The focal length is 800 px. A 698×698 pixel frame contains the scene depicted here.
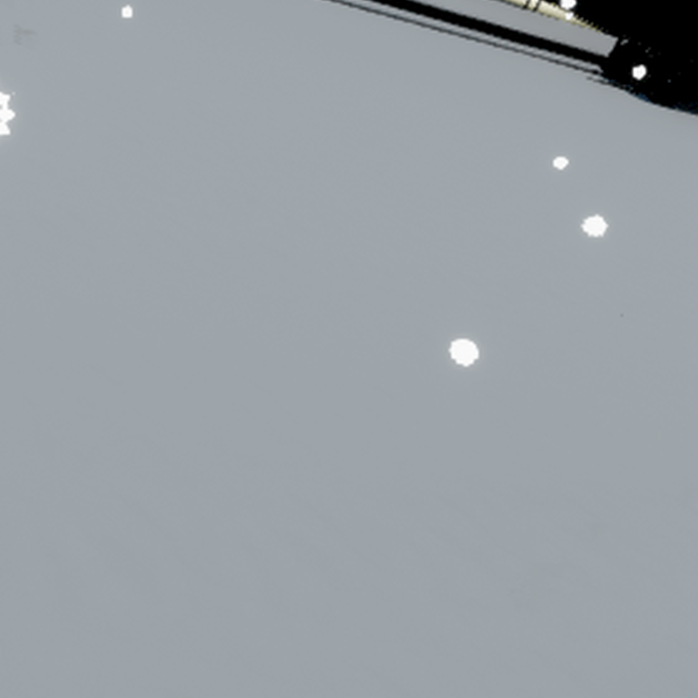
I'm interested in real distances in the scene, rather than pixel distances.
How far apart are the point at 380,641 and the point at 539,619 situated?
25.8 inches

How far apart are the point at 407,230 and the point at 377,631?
125 inches

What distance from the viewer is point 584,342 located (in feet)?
16.3

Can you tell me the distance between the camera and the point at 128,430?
279 cm

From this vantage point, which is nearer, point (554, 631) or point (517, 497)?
point (554, 631)

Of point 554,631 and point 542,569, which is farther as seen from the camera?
point 542,569

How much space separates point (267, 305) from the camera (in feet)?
12.7

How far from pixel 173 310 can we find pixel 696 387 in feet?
10.4

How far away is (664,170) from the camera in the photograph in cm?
977

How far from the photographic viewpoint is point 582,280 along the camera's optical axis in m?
5.82

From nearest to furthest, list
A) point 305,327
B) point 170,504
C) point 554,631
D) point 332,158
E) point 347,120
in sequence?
point 170,504, point 554,631, point 305,327, point 332,158, point 347,120

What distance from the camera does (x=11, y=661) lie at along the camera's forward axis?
6.49 ft

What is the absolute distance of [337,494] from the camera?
3009 mm

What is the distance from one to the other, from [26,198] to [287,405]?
5.65ft

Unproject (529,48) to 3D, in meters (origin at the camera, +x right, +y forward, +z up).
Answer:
(2.95, 13.77, 5.10)

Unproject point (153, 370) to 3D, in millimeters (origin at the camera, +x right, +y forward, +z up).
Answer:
(-788, 3114, -81)

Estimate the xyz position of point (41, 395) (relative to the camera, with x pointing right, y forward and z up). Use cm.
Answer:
(-110, 274, -17)

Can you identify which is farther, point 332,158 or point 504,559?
point 332,158

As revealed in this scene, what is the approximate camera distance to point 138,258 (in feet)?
12.3

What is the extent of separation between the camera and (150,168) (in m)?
4.56

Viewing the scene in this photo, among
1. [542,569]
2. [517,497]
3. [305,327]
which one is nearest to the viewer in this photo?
[542,569]

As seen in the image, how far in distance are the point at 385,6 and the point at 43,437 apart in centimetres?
1122

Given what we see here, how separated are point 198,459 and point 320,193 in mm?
2863
